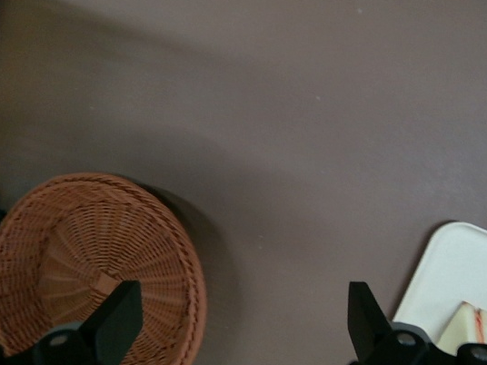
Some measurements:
<question>Report the distance the round reddish-brown wicker basket at (90,268) lies ahead of the fingertips along the gripper's heading. Report lengths in inches.</question>
<answer>11.2</answer>
<question>Left or right of the claw is the round reddish-brown wicker basket at (90,268)?</question>
<answer>left</answer>
